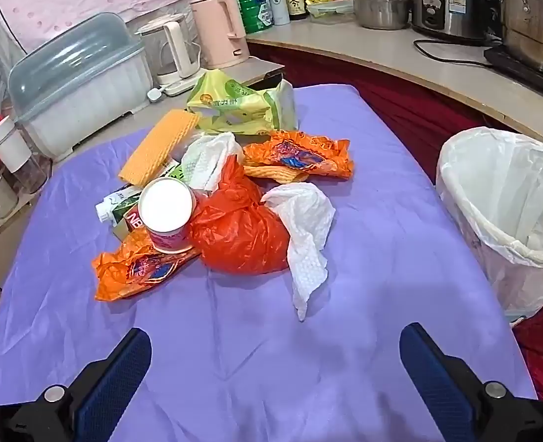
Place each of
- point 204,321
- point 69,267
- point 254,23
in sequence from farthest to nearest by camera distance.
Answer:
point 254,23 → point 69,267 → point 204,321

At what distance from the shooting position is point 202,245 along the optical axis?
264mm

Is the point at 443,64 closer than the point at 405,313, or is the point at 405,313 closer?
the point at 405,313

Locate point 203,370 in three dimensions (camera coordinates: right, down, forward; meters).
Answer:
(-0.061, 0.132, 0.243)

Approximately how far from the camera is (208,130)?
428mm

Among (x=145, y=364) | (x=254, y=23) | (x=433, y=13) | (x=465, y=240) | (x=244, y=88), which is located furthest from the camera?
(x=254, y=23)

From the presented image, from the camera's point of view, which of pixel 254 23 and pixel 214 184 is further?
pixel 254 23

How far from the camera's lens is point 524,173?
14.34 inches

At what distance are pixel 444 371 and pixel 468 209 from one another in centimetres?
27.0

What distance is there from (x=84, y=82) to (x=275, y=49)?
55.7 cm

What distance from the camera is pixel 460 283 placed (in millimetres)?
259

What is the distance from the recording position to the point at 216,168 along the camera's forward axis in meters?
0.34

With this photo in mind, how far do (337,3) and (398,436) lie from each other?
3.668 feet

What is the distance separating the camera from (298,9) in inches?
36.88

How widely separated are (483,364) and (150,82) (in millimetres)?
923

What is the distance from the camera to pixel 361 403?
20.5cm

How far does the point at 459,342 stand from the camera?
0.722 feet

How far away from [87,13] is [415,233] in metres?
1.03

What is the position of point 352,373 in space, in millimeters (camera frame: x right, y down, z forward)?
(68, 126, 223)

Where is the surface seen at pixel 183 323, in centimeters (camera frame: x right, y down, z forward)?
(-8.7, 9.9, 27.8)

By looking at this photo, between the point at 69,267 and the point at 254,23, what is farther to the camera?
the point at 254,23

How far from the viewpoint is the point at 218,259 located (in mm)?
264

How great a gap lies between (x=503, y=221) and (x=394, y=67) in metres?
0.37
